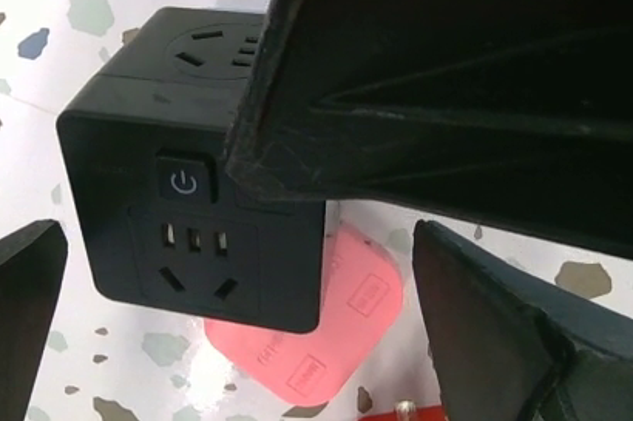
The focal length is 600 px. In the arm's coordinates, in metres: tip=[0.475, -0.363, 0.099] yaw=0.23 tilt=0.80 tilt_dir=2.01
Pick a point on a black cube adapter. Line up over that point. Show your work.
Black cube adapter: at (178, 242)
Spot straight below the gripper: (236, 232)
Offset right in the picture ≈ -0.011 m
Offset up in the picture ≈ 0.000 m
Picture right, in the arm's axes = (cos(yaw), sin(yaw)) = (cos(0.23), sin(0.23)) = (0.974, 0.228)
Picture up, in the arm's axes = (-sin(yaw), cos(yaw)) = (-0.228, 0.974)
Move = offset right * picture right + offset up * picture up = -0.011 * (0.974, 0.228) + 0.000 * (-0.228, 0.974) = (-0.011, -0.003) m
Target = tip + move = (0.475, -0.363) + (-0.011, -0.003) = (0.464, -0.366) m
Length of the move = sqrt((-0.011)^2 + (-0.003)^2) = 0.011 m
Lined up already (within 0.02 m)? 0.011 < 0.02, so yes
